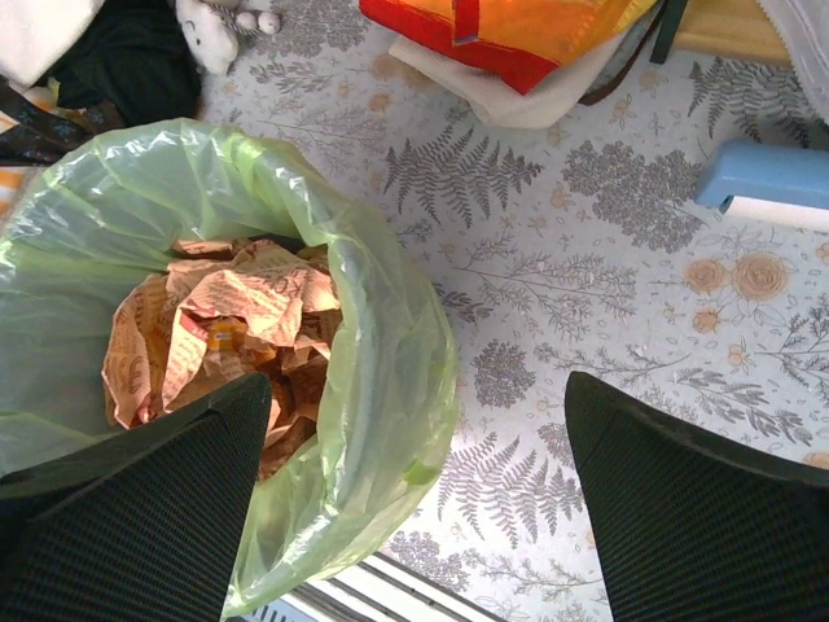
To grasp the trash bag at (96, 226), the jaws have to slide left.
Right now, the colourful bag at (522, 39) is 38.1 centimetres from the gripper tips.
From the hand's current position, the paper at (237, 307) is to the left.
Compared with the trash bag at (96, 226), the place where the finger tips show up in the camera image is lower.
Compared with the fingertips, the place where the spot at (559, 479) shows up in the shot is lower.
